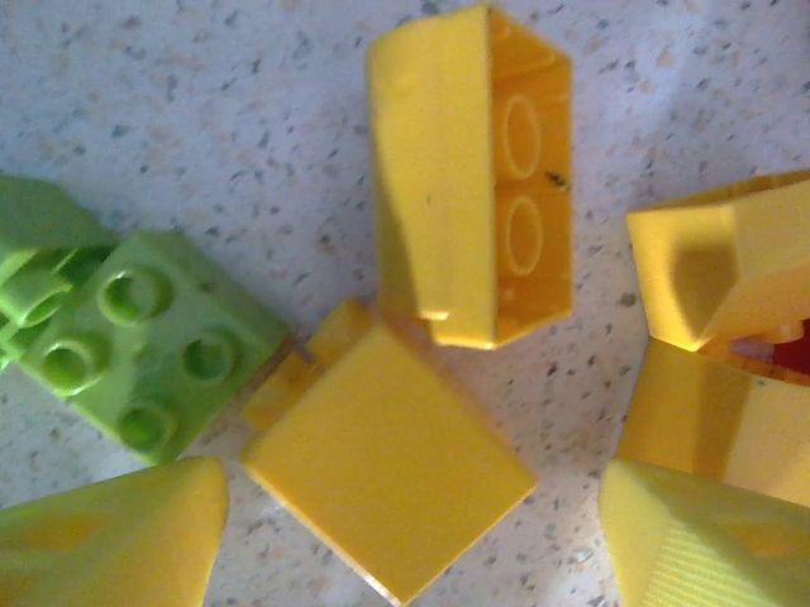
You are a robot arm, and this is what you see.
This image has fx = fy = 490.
Using column numbers that increase to the right, is the column of the lime green brick near (152,354) the bigger number compared with the flat yellow brick near (386,474)? -> no
Would a block dropped immediately to the image-right of the flat yellow brick near (386,474) crowd the space between the flat yellow brick near (386,474) and the lime green brick near (152,354)? -> no
